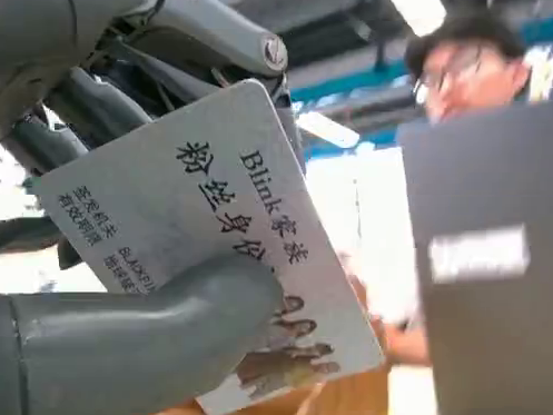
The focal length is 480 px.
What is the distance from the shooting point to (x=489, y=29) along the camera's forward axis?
69.3cm

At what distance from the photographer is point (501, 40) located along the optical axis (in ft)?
2.27

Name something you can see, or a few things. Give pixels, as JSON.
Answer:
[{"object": "white card", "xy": [219, 240]}]

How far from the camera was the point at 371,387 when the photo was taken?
0.24m

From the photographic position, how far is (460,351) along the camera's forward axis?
0.36m

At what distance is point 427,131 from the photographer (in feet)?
1.18
